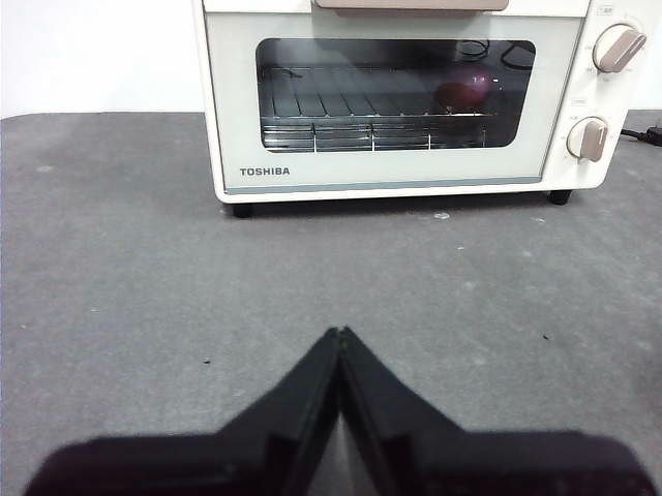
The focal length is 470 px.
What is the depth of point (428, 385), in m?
0.276
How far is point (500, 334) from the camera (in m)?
0.315
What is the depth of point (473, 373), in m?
0.286
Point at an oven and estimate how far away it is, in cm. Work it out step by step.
Position in the image: (402, 171)
Endpoints: (205, 109), (628, 109)
Size in pixels = 628 - 205 = 423 px
Physical size ≈ 35.5 cm
Distance from the camera = focal length × physical size / size in pixels = 470 × 35.5 / 423 = 39.4 cm
